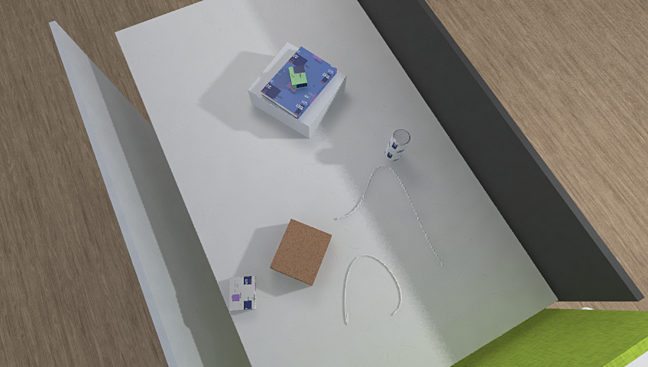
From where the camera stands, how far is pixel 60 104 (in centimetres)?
222.9

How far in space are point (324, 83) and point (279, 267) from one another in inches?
23.02

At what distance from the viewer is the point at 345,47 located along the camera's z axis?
1.326 metres

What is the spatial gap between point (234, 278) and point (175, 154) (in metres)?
0.457

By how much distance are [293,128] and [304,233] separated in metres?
0.371

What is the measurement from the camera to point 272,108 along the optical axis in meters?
1.168

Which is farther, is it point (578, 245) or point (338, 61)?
point (338, 61)

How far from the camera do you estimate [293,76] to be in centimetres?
112.6

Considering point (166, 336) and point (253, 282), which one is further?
point (253, 282)

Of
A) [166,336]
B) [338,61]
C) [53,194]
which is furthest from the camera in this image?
[53,194]

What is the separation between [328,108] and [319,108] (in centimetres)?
7.2

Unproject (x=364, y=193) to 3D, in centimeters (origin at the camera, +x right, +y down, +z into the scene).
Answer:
(13.0, 3.3, 114.7)

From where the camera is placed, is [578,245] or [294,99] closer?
[578,245]

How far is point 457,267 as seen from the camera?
1.089 m

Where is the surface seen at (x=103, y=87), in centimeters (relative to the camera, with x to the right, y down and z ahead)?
(-83.9, -36.5, 137.6)

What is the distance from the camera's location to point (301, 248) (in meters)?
1.036

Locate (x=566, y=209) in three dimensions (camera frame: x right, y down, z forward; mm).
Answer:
(604, 66, 899)

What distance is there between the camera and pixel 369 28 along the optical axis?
1355 millimetres

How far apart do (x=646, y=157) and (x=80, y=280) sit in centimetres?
335.9

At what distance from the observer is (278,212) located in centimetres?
112.6

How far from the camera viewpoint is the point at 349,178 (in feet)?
3.831

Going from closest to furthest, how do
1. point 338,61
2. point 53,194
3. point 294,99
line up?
1. point 294,99
2. point 338,61
3. point 53,194

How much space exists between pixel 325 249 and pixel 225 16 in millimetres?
951
